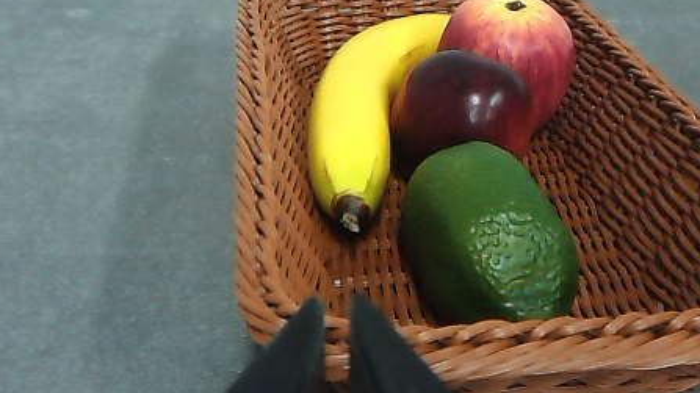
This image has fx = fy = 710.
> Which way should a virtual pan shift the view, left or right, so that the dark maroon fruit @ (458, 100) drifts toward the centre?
right
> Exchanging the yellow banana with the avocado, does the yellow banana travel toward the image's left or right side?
right
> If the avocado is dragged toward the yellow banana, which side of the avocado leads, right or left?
left
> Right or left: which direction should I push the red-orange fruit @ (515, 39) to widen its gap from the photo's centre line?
right
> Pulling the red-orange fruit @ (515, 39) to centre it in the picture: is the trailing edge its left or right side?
right
